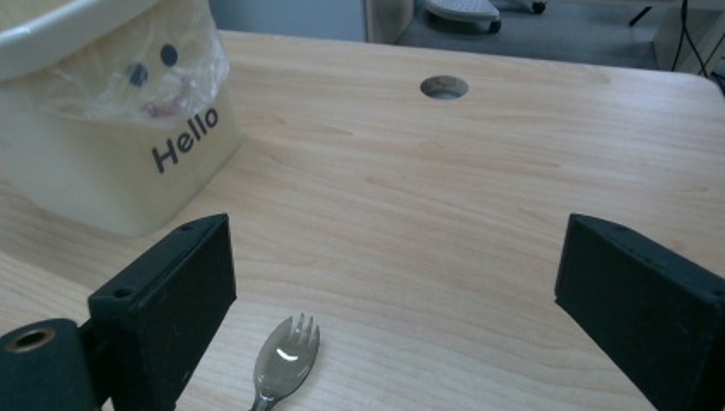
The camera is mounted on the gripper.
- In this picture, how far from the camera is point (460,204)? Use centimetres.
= 28.0
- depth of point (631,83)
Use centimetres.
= 37.5
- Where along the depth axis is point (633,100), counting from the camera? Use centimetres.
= 35.5
